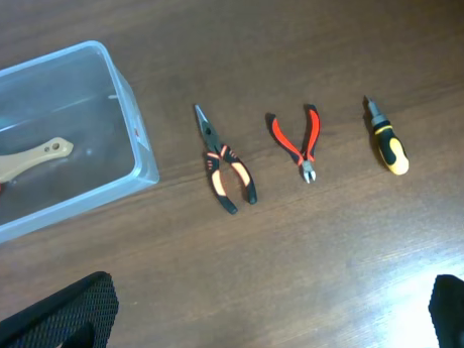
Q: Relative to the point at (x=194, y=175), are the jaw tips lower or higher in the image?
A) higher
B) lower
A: B
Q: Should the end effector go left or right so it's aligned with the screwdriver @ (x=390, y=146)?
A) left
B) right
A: B
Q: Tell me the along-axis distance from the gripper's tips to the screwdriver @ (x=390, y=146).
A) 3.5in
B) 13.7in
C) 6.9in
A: B
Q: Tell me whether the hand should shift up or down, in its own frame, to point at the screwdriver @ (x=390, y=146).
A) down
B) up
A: A
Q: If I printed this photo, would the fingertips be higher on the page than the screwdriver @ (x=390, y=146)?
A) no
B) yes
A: A
